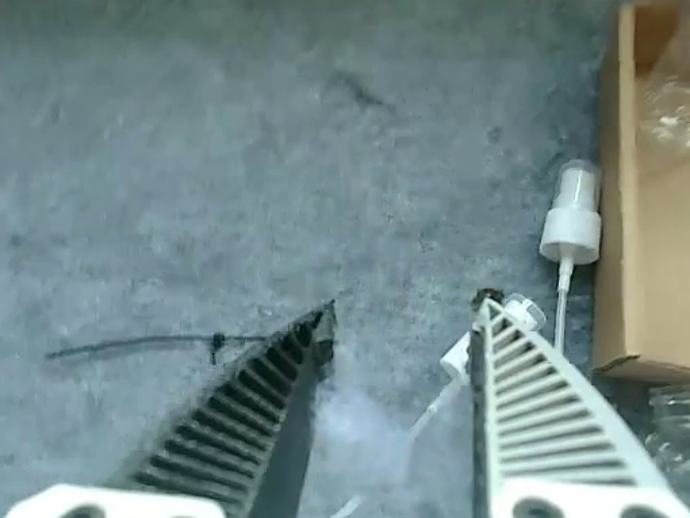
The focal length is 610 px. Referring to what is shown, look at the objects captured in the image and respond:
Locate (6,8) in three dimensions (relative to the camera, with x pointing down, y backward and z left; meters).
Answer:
(-0.142, -0.345, 0.193)

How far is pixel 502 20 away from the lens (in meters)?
0.30

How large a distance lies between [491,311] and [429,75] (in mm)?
194

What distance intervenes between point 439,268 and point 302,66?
0.13m

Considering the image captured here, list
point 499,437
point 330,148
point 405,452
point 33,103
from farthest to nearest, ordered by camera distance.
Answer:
1. point 33,103
2. point 330,148
3. point 405,452
4. point 499,437

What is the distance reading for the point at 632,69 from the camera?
238 millimetres

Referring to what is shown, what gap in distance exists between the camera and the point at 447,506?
0.760 feet

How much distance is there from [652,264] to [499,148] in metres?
0.08

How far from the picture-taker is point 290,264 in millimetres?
272

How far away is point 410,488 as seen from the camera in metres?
0.23

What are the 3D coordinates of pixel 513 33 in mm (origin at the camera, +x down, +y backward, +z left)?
(-111, -297, -83)

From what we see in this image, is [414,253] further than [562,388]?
Yes

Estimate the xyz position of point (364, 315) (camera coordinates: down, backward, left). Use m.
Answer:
(0.024, -0.260, -0.008)

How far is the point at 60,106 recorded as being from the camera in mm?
317

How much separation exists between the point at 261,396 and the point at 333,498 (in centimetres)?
14.6

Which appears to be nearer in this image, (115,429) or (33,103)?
(115,429)

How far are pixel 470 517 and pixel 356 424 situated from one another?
53mm

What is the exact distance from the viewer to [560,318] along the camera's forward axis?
238 mm

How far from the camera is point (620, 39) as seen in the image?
0.801 feet

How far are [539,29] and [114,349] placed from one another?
9.80 inches

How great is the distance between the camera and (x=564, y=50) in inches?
11.39

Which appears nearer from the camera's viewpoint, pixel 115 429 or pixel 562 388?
pixel 562 388

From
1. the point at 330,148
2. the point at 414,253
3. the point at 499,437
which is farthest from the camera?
the point at 330,148
